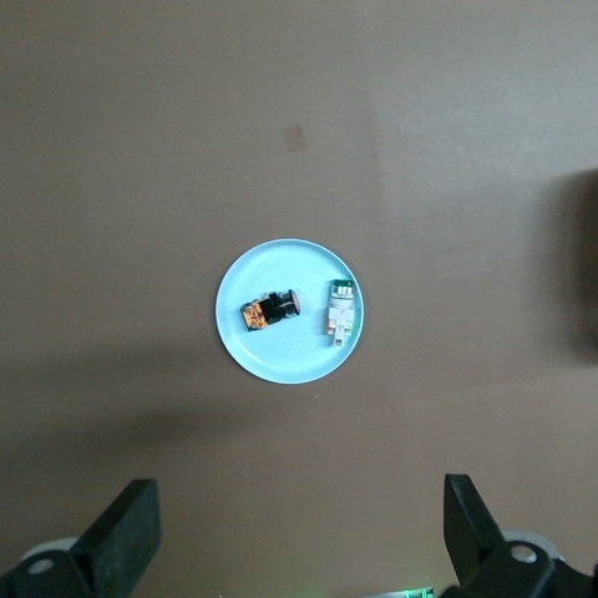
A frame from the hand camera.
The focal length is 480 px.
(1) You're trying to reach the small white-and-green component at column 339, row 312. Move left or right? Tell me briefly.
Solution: Confirmed: right.
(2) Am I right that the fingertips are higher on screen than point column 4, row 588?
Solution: Yes.
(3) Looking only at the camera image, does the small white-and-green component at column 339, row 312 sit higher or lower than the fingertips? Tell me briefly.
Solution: The small white-and-green component at column 339, row 312 is higher in the camera image.
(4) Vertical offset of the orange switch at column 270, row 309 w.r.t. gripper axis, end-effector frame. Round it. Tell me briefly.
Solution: The orange switch at column 270, row 309 is 2cm up.
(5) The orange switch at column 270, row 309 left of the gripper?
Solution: yes
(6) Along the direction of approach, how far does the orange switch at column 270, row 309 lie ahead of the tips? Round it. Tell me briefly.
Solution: Around 43cm to go.
